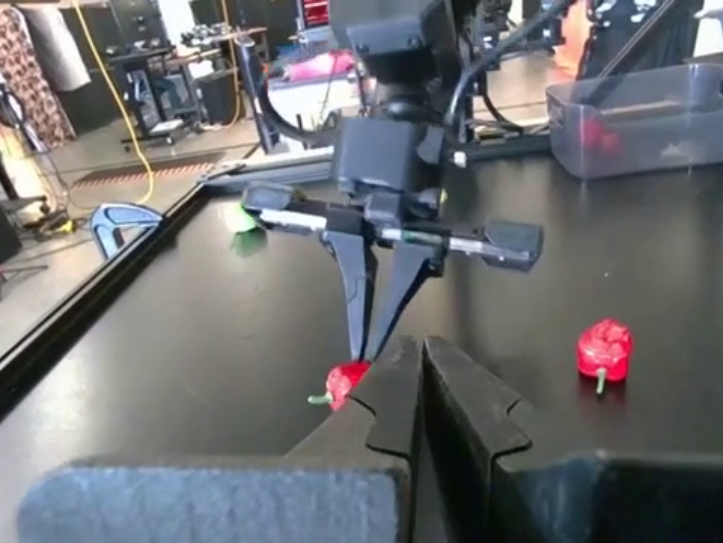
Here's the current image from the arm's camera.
(1) need width of the small red pepper at (606, 344)
Solution: 0.033 m
